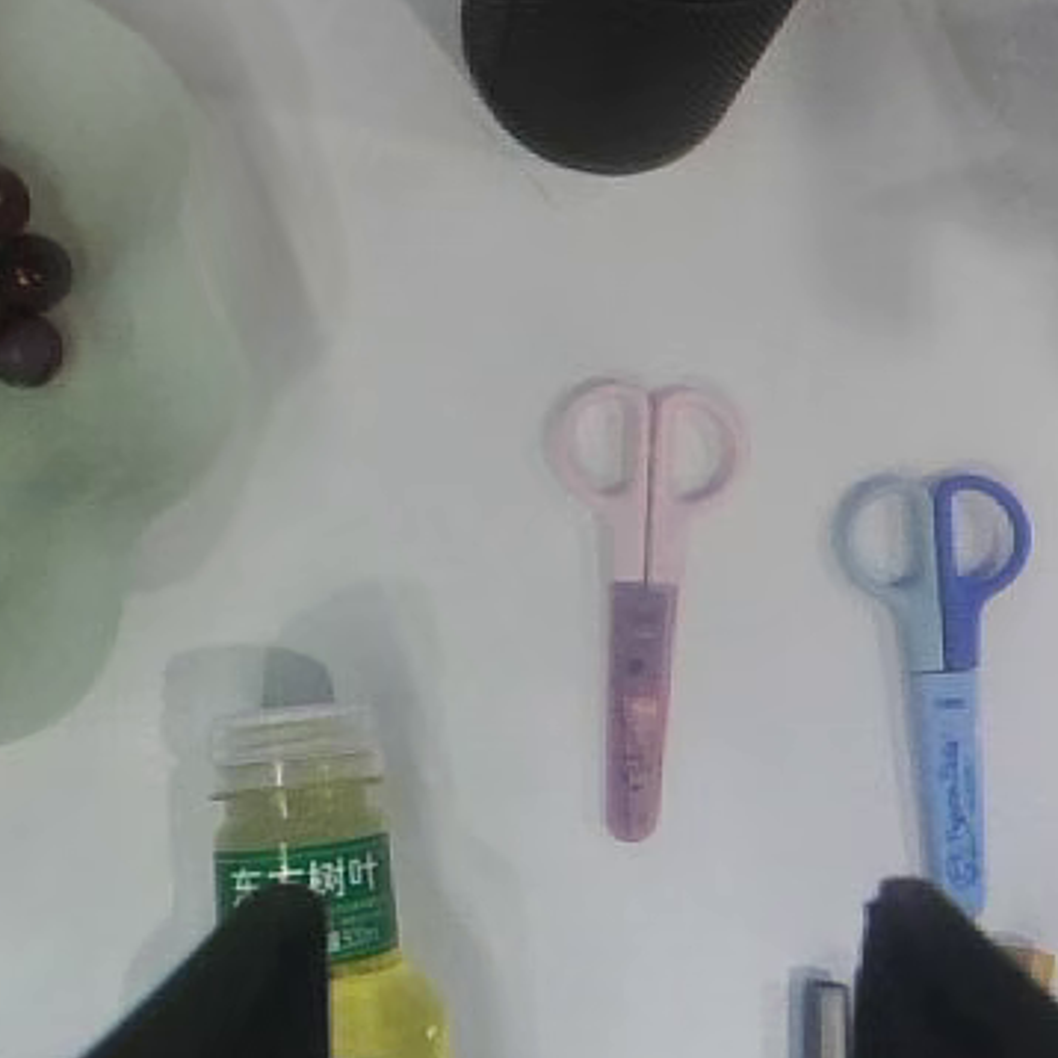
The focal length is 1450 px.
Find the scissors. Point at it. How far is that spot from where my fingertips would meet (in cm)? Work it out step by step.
Where the fingertips would meet: pixel (596, 982), depth: about 12.0 cm
Scissors: pixel (932, 601), depth: about 40.1 cm
Ahead = object depth - fingertip depth = 40.1 - 12.0 = 28.1 cm
Right of the fingertips: about 9.8 cm
Down from the fingertips: about -3.1 cm
Straight-line distance = sqrt(ahead^2 + right^2 + down^2) = sqrt(28.1^2 + 9.8^2 + (-3.1)^2) = 29.9 cm
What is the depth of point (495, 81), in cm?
38.2
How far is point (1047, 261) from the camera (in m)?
0.418
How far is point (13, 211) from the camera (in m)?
0.342
